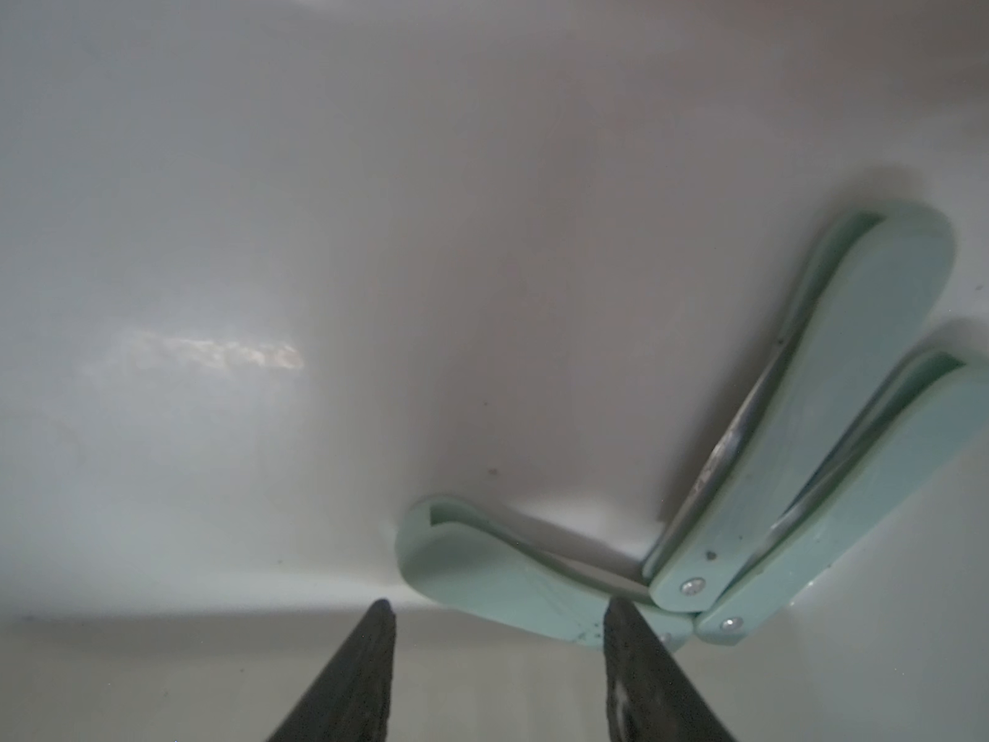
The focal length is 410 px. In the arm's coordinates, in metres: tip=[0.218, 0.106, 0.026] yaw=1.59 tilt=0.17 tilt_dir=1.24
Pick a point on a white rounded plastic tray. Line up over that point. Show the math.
White rounded plastic tray: at (110, 256)
Where the gripper would land: (475, 580)
Gap right in the image ≈ -0.056 m
Gap up in the image ≈ 0.076 m
Image right, in the arm's axes = (cos(yaw), sin(yaw)) = (cos(1.59), sin(1.59)) = (-0.019, 1.000)
Image up, in the arm's axes = (-sin(yaw), cos(yaw)) = (-1.000, -0.019)
Move = gap right · image right + gap up · image up = -0.056 · (-0.019, 1.000) + 0.076 · (-1.000, -0.019) = (-0.075, -0.057) m
Goal = tip + move = (0.218, 0.106) + (-0.075, -0.057) = (0.143, 0.049) m
Length of the move = √((-0.075)² + (-0.057)²) = 0.094 m
Lined up to begin with (within 0.02 m)? 0.094 ≥ 0.02, so no
